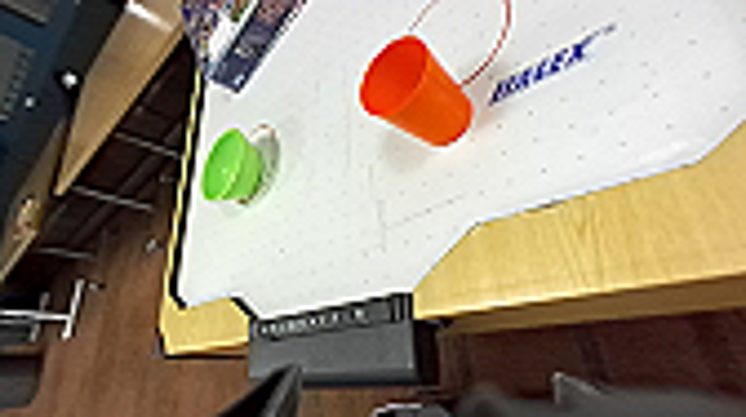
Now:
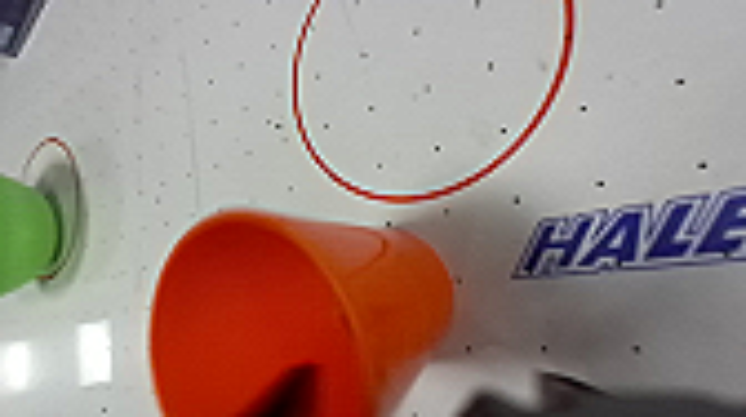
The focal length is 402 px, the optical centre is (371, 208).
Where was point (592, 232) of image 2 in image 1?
[514, 80]
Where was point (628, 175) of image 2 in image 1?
[527, 57]
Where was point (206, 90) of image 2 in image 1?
[356, 78]
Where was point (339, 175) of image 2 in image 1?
hidden
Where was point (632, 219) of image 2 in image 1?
[528, 71]
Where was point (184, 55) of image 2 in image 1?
[345, 65]
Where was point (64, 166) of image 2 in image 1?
[266, 139]
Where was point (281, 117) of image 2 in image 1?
hidden
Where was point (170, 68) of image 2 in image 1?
[337, 73]
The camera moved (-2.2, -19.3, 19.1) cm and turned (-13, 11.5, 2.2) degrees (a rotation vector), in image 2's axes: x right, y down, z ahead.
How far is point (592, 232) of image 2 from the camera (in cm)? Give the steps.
Same point in image 1: (514, 80)
Lens distortion: small
Corrected for the turn = (514, 80) rotated by (13, -11.5, -2.2) degrees = (431, -25)
Shift in y = -25 - 232 = -257 px
Pixels from centre = -25 - 208 = -233 px
Depth = (focal length × move down - pixels from centre × move ahead) / shift = (402 × (-19.3) - (-233) × 19.1) / (-257) = (-7758.6 - (-4450.3)) / (-257) = -3308.3 / (-257) = 12.9 cm
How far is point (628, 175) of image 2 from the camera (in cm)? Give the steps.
Same point in image 1: (527, 57)
Lens distortion: small
Corrected for the turn = (527, 57) rotated by (13, -11.5, -2.2) degrees = (444, -51)
Shift in y = -51 - 175 = -226 px
Pixels from centre = -51 - 208 = -259 px
Depth = (focal length × move down - pixels from centre × move ahead) / shift = (402 × (-19.3) - (-259) × 19.1) / (-226) = (-7758.6 - (-4946.9)) / (-226) = -2811.7 / (-226) = 12.4 cm
